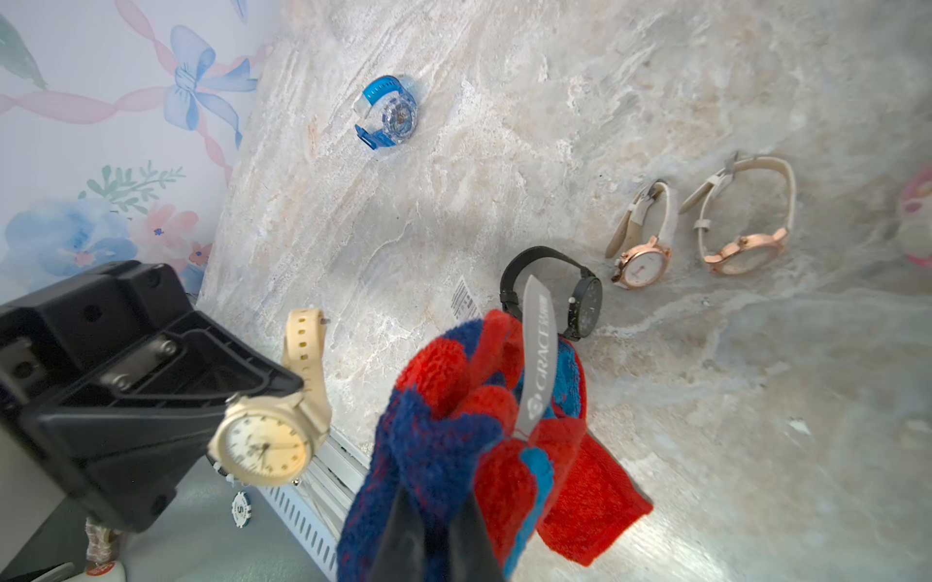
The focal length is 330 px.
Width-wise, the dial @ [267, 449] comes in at 0.027 m.
